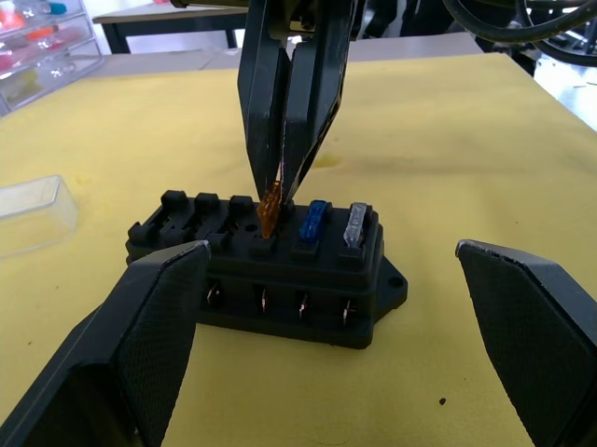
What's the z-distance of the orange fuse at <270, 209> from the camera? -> I'd estimate 0.126 m.
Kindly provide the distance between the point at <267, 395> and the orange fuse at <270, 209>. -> roughly 0.060 m
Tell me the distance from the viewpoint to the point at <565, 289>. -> About 0.067 m from the camera.
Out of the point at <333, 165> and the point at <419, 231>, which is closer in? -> Pretty sure it's the point at <419, 231>.
